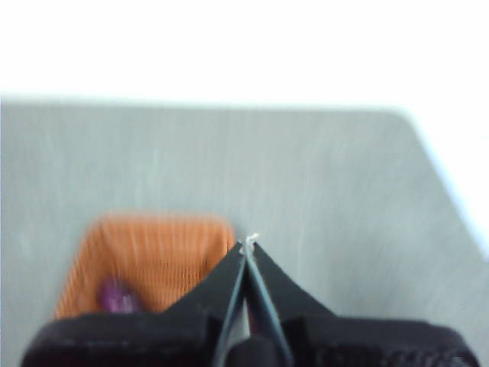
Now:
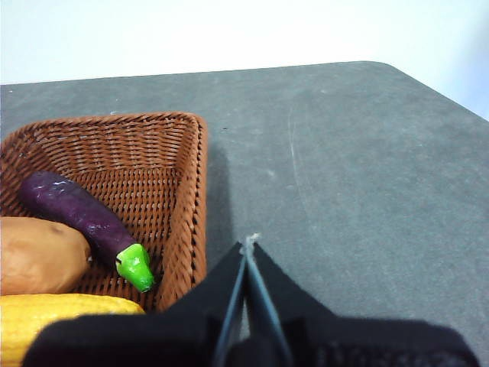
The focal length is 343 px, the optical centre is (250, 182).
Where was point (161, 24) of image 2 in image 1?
[204, 66]
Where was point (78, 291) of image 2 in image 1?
out of view
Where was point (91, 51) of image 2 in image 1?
[138, 80]
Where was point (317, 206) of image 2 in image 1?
hidden
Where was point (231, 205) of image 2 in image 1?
hidden
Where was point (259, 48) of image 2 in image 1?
[291, 93]
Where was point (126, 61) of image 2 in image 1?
[168, 91]
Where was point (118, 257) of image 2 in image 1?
out of view
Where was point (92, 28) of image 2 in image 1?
[141, 63]
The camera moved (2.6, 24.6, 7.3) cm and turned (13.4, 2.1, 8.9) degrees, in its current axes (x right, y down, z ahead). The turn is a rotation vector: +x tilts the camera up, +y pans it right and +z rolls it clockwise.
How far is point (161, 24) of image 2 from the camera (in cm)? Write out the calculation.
In image 1: (204, 66)
Lens distortion: small
Corrected for the turn = (204, 66) rotated by (-13.4, -2.1, -8.9) degrees = (183, 159)
Disparity in y = 159 − 24 = 135 px
Pixels from centre = 159 − 182 = -23 px
Depth = (focal length × move down − pixels from centre × move ahead) ÷ disparity = (343 × 24.6 − (-23) × 7.3) ÷ 135 = (8437.8 − (-167.9)) ÷ 135 = 8605.7 ÷ 135 = 63.7 cm
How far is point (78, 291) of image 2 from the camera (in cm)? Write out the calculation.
In image 1: out of view, so can't triangulate
Depth ≈ 25.2 cm
